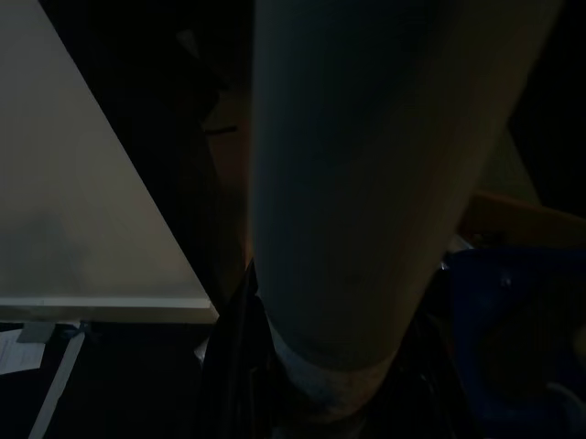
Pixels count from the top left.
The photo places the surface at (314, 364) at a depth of 0.062 meters.
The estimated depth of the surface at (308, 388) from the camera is 0.065 meters.
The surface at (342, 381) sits 0.063 meters from the camera.
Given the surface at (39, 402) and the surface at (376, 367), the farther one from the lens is the surface at (39, 402).
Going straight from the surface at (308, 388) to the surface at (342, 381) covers 0.007 meters.
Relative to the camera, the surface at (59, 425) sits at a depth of 0.669 meters.
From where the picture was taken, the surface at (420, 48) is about 0.042 meters away.
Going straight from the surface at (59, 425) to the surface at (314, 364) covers 0.829 meters.
